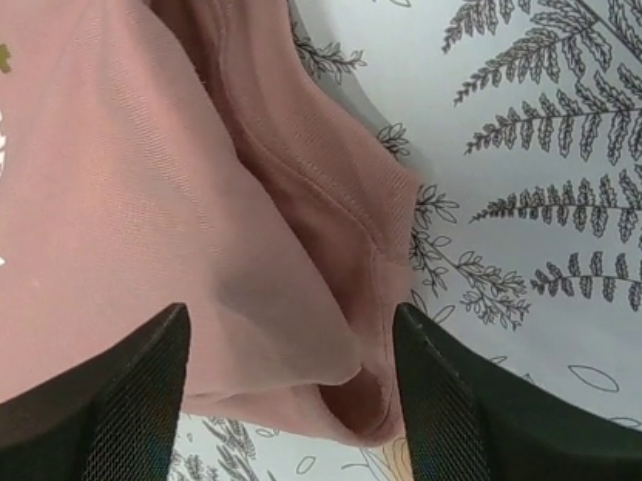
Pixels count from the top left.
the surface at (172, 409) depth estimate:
12cm
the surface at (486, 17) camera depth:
14cm
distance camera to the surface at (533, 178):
15cm
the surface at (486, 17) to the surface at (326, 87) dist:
5cm
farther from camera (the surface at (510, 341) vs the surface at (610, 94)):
the surface at (510, 341)
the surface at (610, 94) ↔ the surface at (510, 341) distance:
7cm
